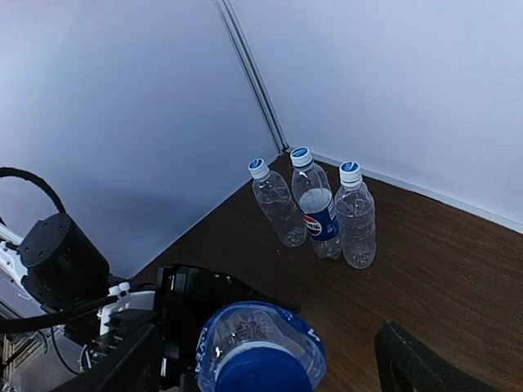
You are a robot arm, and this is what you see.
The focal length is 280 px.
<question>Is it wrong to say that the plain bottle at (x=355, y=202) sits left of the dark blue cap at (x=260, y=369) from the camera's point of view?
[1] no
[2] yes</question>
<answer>2</answer>
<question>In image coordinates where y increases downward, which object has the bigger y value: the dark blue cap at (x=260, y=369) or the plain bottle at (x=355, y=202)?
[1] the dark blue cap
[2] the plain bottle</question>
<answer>1</answer>
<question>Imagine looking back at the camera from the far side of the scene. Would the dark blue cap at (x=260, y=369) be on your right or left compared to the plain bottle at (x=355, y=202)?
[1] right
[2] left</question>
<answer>1</answer>
